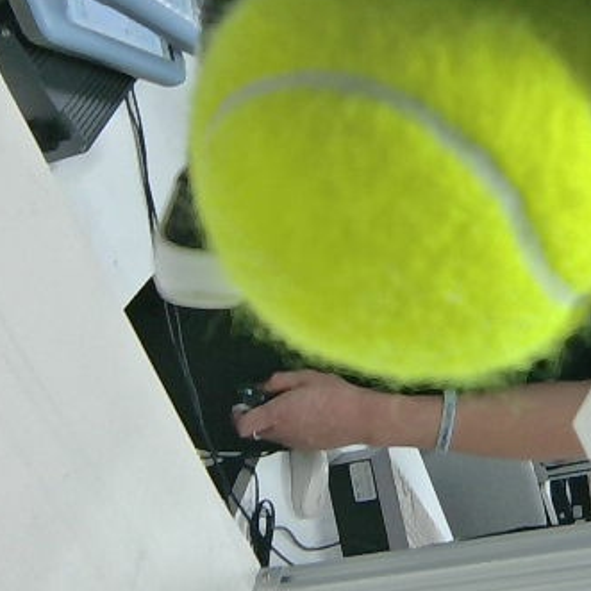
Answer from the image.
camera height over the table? 15.2 in
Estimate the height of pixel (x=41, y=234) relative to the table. 0.0 in
